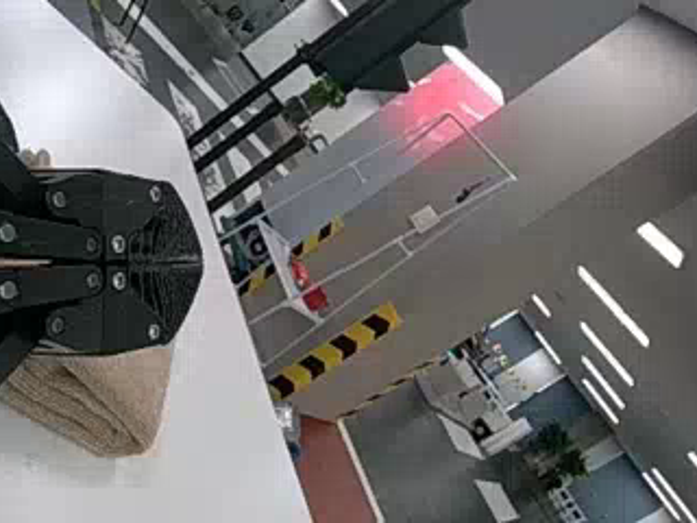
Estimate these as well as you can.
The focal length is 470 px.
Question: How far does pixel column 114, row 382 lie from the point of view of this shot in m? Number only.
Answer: 0.32

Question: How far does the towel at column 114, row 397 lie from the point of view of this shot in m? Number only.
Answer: 0.31

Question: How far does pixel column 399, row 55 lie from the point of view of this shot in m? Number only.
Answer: 2.19

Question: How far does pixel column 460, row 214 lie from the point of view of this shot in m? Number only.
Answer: 2.30

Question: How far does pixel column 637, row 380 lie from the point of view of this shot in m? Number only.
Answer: 7.06

